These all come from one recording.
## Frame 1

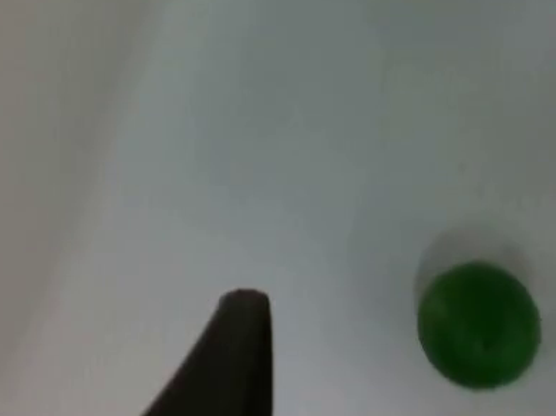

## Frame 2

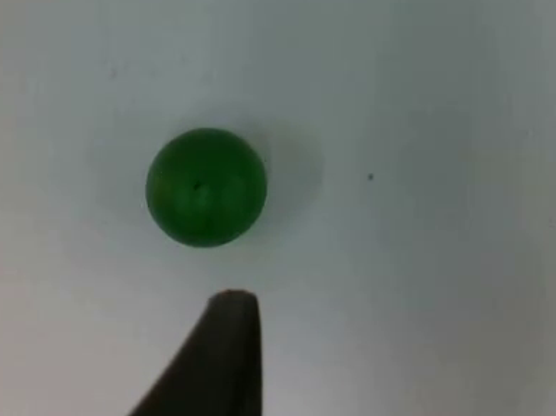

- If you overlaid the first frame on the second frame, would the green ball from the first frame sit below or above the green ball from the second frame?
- below
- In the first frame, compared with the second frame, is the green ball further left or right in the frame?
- right
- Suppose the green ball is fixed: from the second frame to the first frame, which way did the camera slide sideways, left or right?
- left
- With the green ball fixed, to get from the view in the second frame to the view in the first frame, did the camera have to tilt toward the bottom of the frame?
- no
